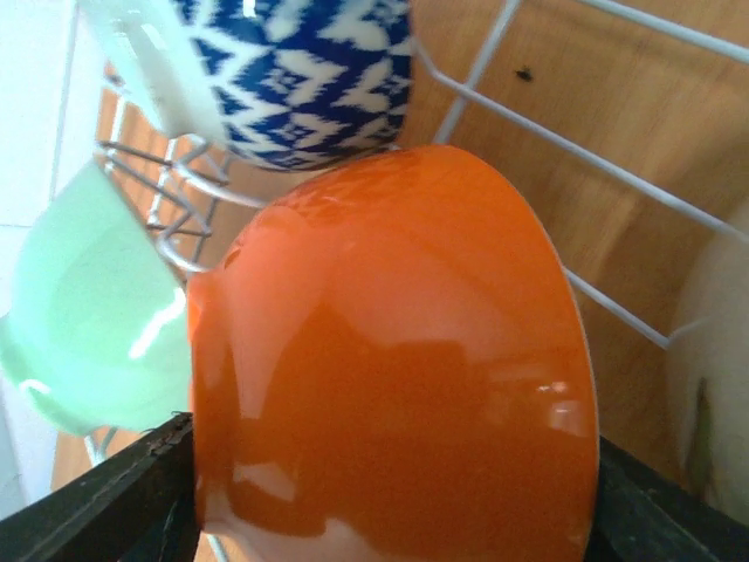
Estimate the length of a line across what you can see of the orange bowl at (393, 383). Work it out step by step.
Actual size ~ 6.7 cm
Opposite edges: (193, 365), (586, 350)
Size in the image = sqrt((586 - 193)**2 + (365 - 350)**2) = 393 px
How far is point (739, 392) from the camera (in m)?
0.108
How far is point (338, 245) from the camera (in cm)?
8.1
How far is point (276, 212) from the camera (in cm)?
9.5
